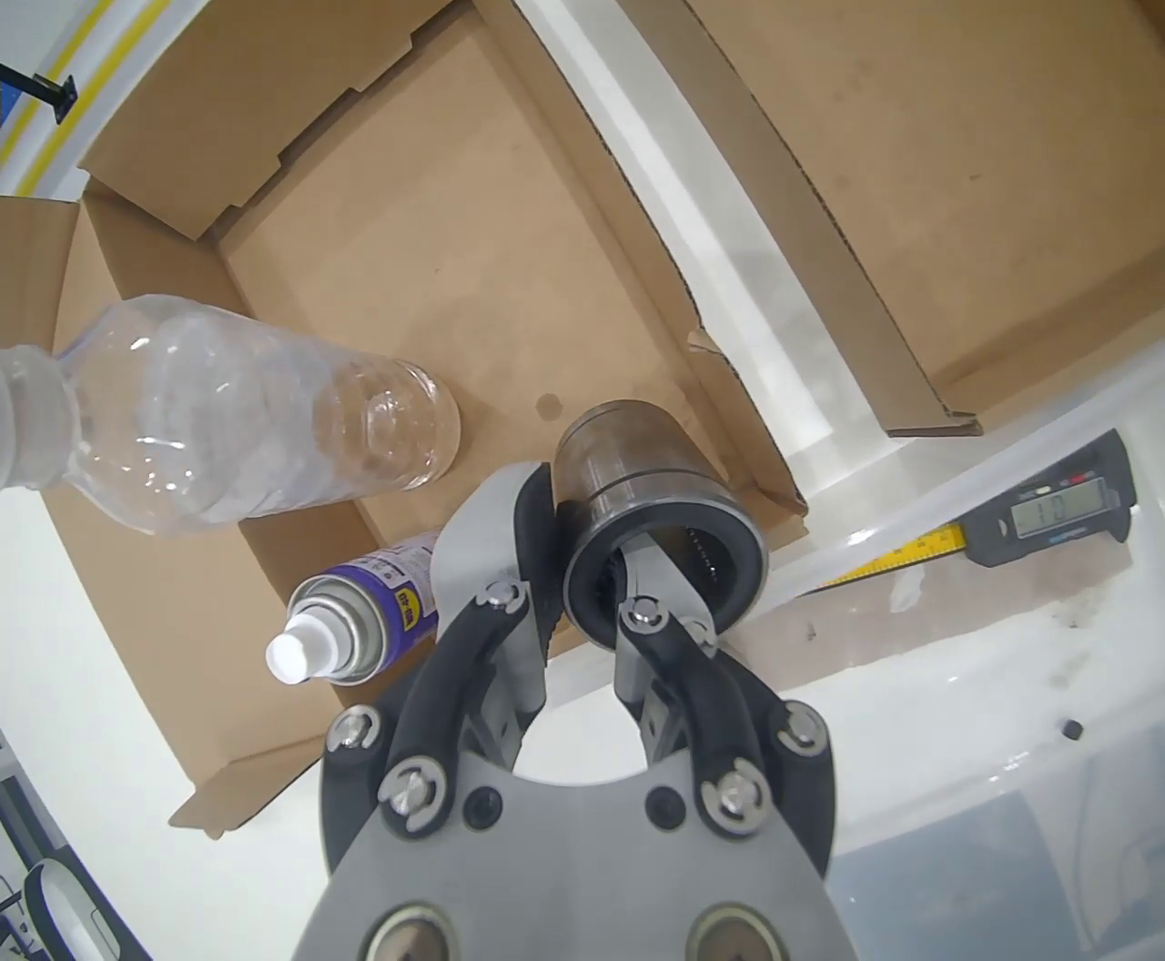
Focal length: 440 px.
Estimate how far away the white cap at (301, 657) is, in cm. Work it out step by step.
True span ≈ 2.7 cm
Edge pixels: (279, 679), (341, 618)
Span in pixels = sqrt((341 - 279)^2 + (679 - 618)^2) = 87 px
Distance from the camera = focal length * true span / span in pixels = 440 * 2.7 / 87 = 13.7 cm
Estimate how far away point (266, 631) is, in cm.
21.0
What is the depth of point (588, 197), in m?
0.20
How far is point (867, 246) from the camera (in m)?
0.18
